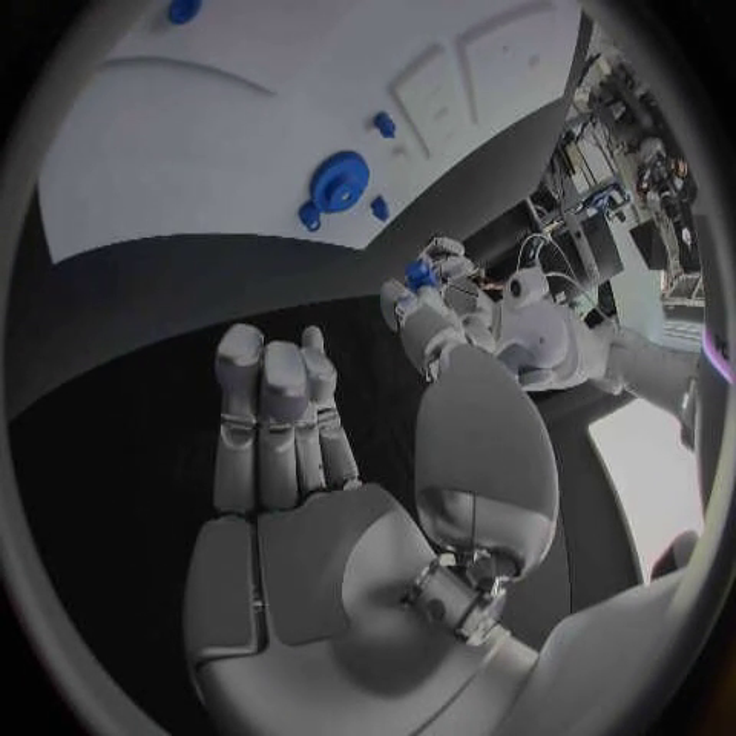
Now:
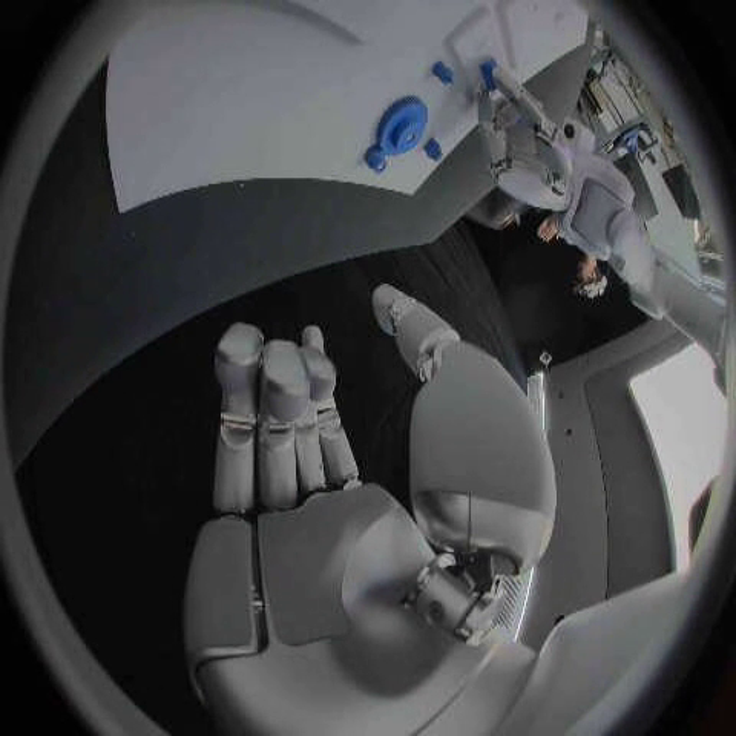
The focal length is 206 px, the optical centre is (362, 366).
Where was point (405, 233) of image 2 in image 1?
[358, 286]
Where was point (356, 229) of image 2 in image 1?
[300, 281]
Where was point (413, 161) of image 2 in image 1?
[358, 219]
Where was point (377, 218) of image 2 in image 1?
[324, 271]
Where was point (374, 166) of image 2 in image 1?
[308, 223]
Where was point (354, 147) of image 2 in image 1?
[288, 205]
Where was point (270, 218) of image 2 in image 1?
[200, 269]
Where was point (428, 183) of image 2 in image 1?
[379, 240]
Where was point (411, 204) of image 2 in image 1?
[362, 259]
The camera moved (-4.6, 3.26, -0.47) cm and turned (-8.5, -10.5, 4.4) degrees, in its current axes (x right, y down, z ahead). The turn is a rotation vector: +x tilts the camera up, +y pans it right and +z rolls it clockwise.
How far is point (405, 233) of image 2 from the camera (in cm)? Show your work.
In image 1: (358, 286)
Lens distortion: too large to triangulate
Depth by eye: about 49.4 cm
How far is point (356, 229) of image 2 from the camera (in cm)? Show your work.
In image 1: (300, 281)
Lens distortion: too large to triangulate
Depth by eye: about 33.4 cm
